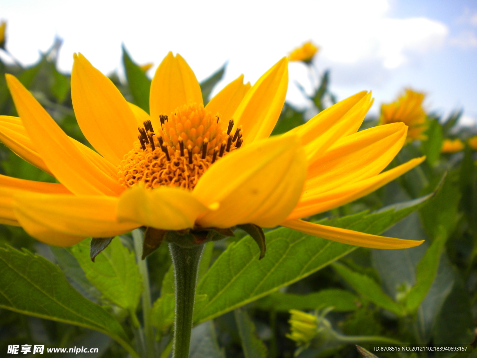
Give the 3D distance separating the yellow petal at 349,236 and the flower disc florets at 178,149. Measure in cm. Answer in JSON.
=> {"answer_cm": 3.6}
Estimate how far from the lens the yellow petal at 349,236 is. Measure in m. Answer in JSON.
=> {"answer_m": 0.076}
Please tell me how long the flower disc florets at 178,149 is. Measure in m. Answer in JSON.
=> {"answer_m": 0.024}
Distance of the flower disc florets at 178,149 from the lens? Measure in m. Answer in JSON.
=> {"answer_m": 0.093}
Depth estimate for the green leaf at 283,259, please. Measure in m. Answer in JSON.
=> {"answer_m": 0.092}
